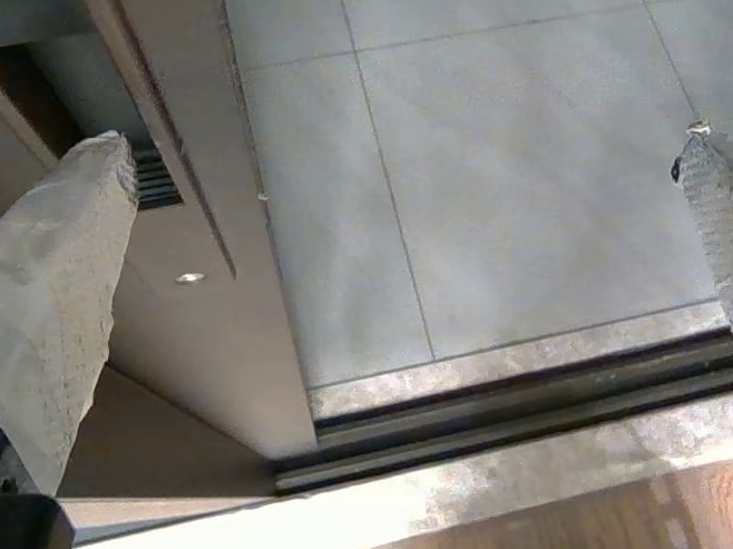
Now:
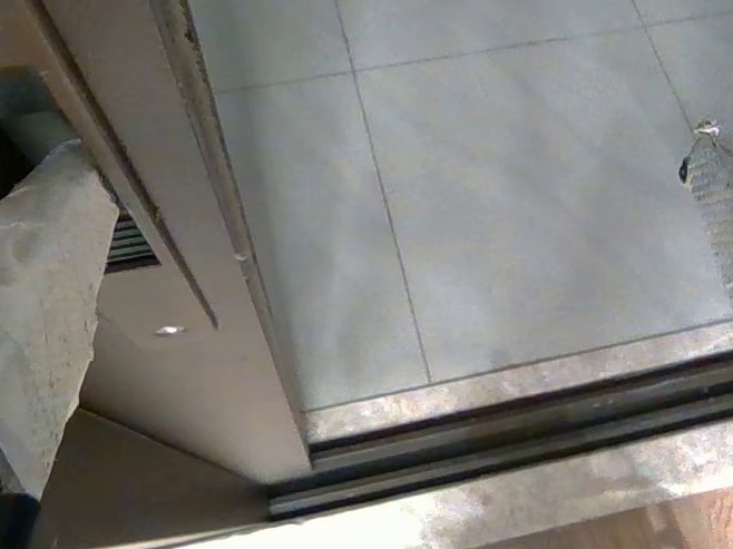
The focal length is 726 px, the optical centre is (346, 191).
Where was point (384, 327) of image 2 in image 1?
[389, 305]
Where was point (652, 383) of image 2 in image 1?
[653, 358]
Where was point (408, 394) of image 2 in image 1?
[411, 371]
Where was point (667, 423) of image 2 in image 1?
[669, 397]
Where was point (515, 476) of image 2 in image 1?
[518, 449]
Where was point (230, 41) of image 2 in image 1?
[231, 22]
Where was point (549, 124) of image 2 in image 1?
[551, 102]
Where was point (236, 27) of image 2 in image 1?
[237, 7]
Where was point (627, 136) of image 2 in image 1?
[629, 114]
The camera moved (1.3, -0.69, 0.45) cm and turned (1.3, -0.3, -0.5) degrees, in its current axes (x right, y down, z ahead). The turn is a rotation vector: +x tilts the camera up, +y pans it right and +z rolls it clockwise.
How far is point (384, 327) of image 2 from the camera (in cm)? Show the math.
Match in image 1: (389, 305)
Lens distortion: small
Corrected for the turn = (389, 305) rotated by (-1.3, 0.3, 0.5) degrees = (392, 322)
Parallax in x = 392 − 384 = 8 px, too small to triangulate
Depth ≈ 117.8 cm
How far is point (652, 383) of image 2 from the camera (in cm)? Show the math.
Match in image 1: (653, 358)
Lens distortion: small
Corrected for the turn = (653, 358) rotated by (-1.3, 0.3, 0.5) degrees = (658, 379)
Parallax in x = 658 − 652 = 6 px, too small to triangulate
Depth ≈ 117.9 cm
